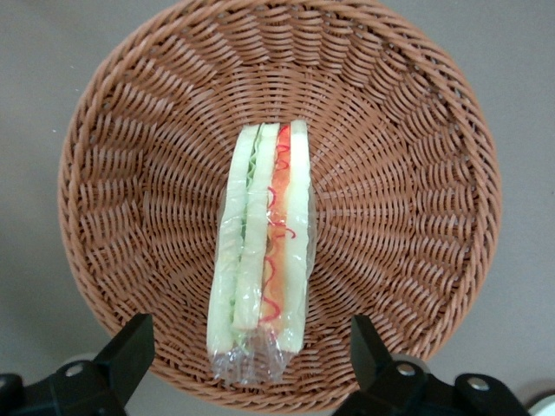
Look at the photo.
Operator: Tell me the distance from the camera to the basket at <416, 173>.
A. 51.8 cm
B. 25.4 cm
Robot: B. 25.4 cm
Operator: What distance separates the spot at pixel <200, 367> from the camera?
A. 25.6 cm
B. 53.5 cm
C. 12.3 cm
Robot: A. 25.6 cm
Operator: At what distance from the camera does the spot at pixel <353, 267> appear?
A. 58.6 cm
B. 27.0 cm
C. 126.8 cm
Robot: B. 27.0 cm
